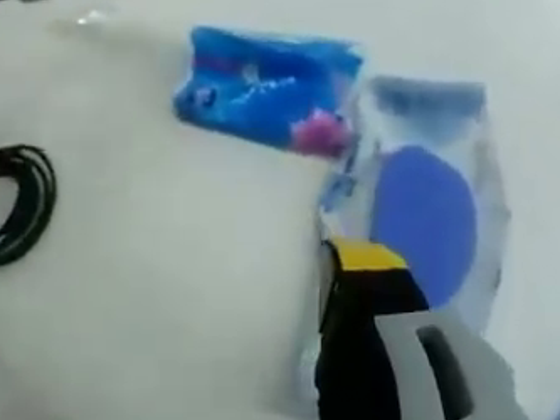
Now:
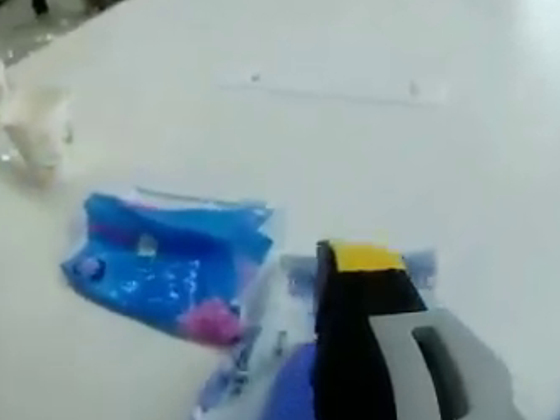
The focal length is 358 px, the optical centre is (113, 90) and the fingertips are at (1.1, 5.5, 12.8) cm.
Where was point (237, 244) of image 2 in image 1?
[332, 64]
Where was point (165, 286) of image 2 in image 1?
[274, 103]
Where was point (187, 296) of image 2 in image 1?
[297, 109]
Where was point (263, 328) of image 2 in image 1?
[362, 136]
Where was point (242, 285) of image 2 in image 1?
[340, 100]
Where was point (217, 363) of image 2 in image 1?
[327, 169]
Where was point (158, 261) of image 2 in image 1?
[263, 83]
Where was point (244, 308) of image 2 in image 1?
[347, 117]
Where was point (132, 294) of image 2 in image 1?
[243, 115]
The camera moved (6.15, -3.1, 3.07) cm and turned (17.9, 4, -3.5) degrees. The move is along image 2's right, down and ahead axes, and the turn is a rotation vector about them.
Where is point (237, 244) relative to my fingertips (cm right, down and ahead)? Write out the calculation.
Match in image 1: (332, 64)
Lens distortion: too large to triangulate
Depth by eye ≈ 18.6 cm
Right of the camera ≈ 7.3 cm
Down from the camera ≈ 9.0 cm
Offset = (right, down, depth) − fingertips = (7.3, 9.0, 18.6) − (1.1, 5.5, 12.8) = (6.2, 3.5, 5.8) cm
Between the fingers? no
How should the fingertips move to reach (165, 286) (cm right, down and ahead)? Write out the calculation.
Match in image 1: (274, 103)
Lens distortion: too large to triangulate
Depth by eye ≈ 19.1 cm
Right of the camera ≈ 3.2 cm
Down from the camera ≈ 11.9 cm
Offset = (right, down, depth) − fingertips = (3.2, 11.9, 19.1) − (1.1, 5.5, 12.8) = (2.1, 6.4, 6.3) cm
Between the fingers? no
